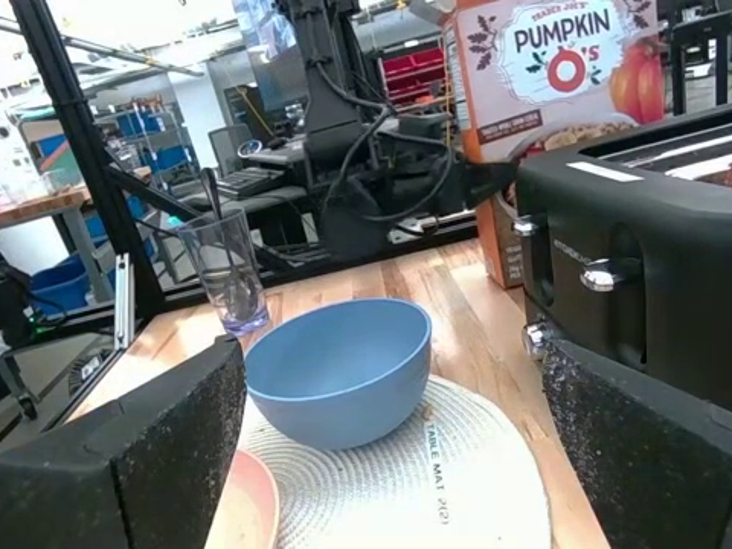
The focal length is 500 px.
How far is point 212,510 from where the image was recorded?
0.286ft

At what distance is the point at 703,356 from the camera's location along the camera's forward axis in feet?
0.702

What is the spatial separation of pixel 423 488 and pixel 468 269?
0.393 metres

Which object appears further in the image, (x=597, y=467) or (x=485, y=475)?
(x=485, y=475)

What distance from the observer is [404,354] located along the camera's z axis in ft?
1.363

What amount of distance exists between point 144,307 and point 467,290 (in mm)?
502

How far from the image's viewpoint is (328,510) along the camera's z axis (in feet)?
1.028

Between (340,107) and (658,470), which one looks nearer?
(658,470)

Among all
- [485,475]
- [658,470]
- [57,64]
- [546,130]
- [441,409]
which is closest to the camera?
[658,470]

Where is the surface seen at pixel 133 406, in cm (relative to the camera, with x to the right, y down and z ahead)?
(-3.4, 1.9, 7.0)

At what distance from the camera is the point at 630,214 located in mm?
240

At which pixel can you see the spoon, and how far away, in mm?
(241, 292), 609 mm

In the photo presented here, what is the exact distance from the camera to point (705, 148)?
13.06 inches

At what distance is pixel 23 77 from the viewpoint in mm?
3567

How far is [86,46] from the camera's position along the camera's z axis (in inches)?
165.48

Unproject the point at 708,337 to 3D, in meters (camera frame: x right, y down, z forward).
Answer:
(0.143, 0.026, 0.210)

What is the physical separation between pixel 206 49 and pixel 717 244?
16.231ft

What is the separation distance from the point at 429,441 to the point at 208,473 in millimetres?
295
